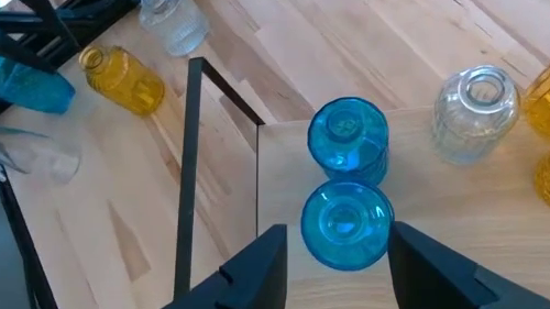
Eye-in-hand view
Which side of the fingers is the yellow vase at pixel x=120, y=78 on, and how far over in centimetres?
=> left: 22.8
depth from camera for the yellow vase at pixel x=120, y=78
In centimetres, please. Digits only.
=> 41.7
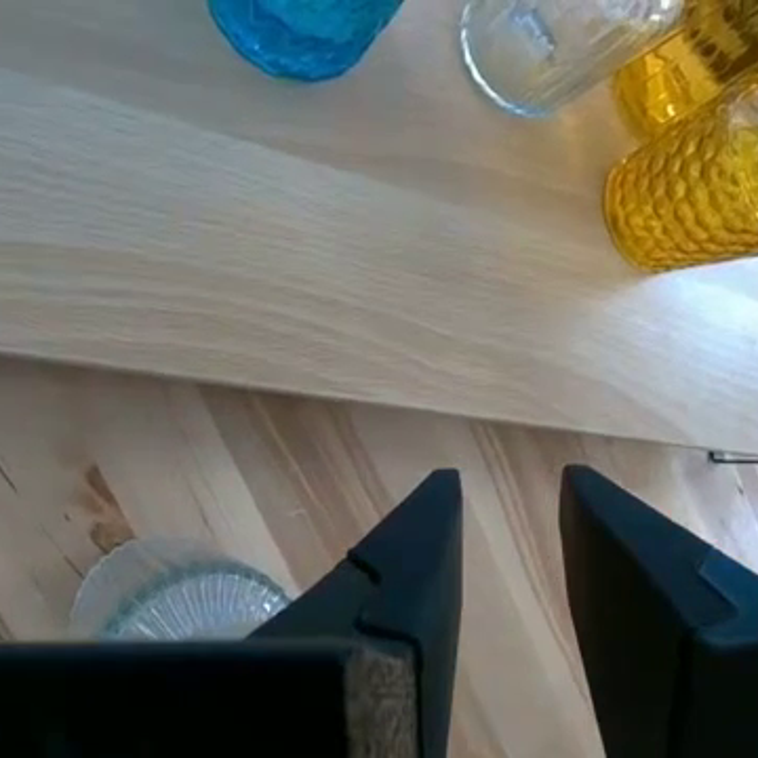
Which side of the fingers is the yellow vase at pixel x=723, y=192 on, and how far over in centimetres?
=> right: 9.6
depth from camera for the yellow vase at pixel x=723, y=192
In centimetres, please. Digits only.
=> 26.8
